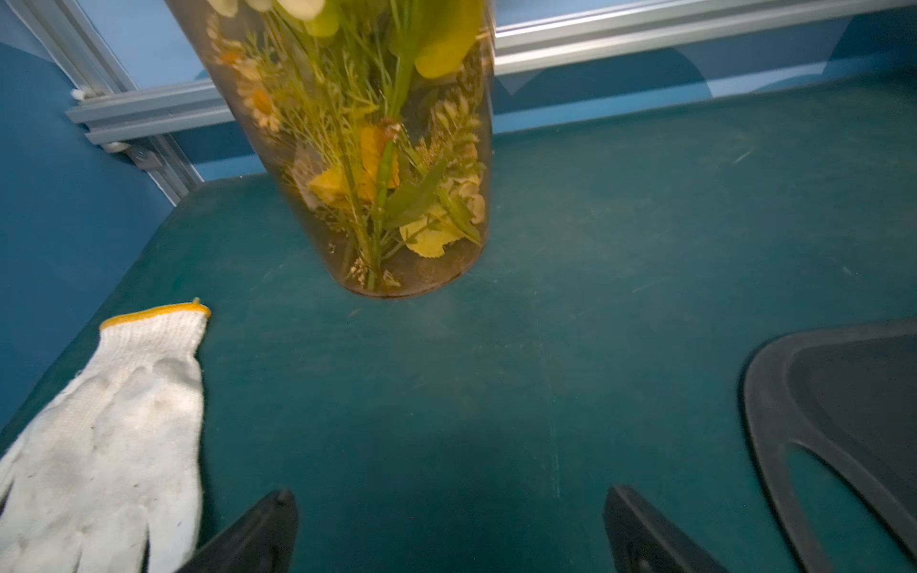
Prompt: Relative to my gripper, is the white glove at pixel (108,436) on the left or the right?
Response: left

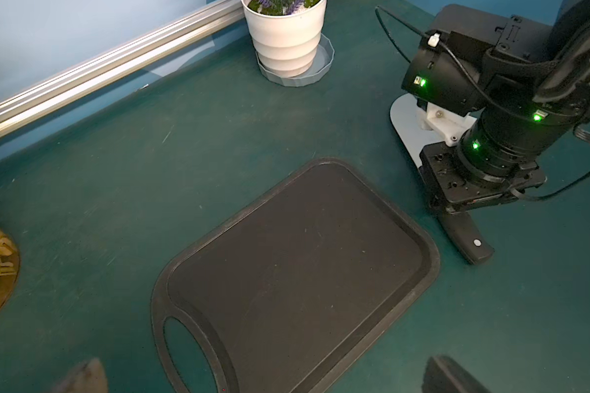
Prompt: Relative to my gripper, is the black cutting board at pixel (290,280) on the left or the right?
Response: right

